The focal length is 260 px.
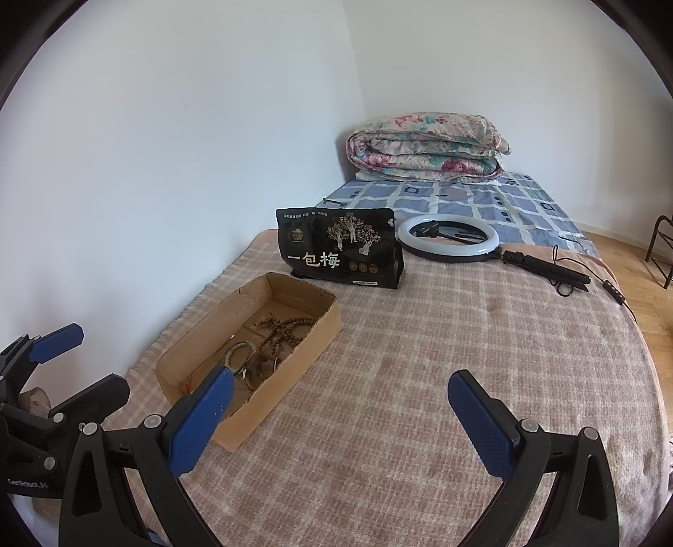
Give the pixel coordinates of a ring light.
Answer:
[448, 237]

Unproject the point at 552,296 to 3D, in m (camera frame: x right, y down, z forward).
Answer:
(0.397, 0.008, 0.360)

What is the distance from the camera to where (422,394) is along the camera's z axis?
28.5 cm

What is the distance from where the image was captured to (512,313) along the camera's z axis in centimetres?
35.4

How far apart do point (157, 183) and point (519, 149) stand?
5.608 feet

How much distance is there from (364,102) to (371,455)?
5.571 ft

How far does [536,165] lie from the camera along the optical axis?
1.08m

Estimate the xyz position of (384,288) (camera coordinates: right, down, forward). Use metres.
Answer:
(0.084, -0.008, 0.463)

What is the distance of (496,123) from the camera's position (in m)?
1.05

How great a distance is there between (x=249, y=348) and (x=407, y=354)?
0.24 meters

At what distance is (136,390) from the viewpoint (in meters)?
0.34

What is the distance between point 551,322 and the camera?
31.7 centimetres

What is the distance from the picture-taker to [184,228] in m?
0.49

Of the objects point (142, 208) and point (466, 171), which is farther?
point (466, 171)

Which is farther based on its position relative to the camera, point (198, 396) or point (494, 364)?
point (494, 364)

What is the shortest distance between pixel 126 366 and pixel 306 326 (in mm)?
390

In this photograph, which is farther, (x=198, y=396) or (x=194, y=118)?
(x=194, y=118)

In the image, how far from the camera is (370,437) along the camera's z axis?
25.4 cm
